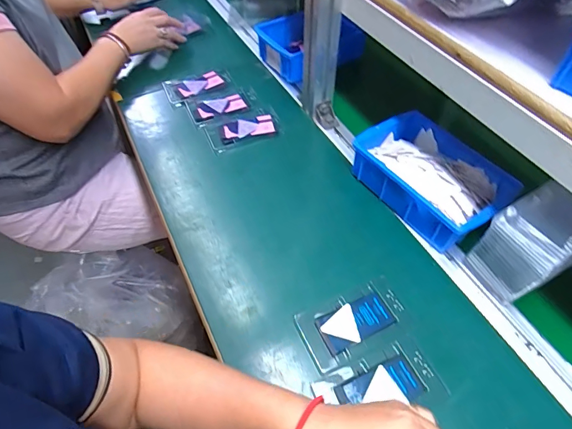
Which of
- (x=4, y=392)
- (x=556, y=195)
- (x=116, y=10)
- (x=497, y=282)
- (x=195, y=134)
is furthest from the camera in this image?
(x=116, y=10)

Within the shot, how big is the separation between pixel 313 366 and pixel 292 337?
1.57 inches

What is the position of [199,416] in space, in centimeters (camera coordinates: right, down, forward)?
(-7.9, 18.5, 35.1)

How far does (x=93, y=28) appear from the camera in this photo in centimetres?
95.1

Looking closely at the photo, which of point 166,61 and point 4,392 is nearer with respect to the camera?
point 4,392

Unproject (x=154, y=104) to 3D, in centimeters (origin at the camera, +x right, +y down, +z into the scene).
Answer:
(-24.6, -20.6, 72.0)

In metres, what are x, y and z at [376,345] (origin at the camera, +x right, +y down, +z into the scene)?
(0.102, 0.148, 0.434)

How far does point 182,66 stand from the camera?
0.83 metres

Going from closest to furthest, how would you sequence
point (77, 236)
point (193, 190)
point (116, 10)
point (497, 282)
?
point (497, 282) < point (193, 190) < point (77, 236) < point (116, 10)

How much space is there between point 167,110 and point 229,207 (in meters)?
0.27

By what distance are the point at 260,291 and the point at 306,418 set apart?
185 millimetres

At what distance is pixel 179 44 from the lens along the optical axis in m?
0.83

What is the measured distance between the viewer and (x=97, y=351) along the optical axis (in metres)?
0.33

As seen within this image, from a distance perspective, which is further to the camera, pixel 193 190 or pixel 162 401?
pixel 193 190

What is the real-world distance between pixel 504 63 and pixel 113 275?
2.586 feet

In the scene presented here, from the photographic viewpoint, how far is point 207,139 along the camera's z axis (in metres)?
0.65

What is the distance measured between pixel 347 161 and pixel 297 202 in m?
0.12

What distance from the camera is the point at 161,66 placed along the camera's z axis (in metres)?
0.83

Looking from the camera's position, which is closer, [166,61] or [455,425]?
[455,425]

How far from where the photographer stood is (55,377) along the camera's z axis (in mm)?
274

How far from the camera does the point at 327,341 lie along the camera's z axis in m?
0.44

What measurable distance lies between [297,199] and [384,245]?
147 mm

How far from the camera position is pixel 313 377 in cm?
41.6
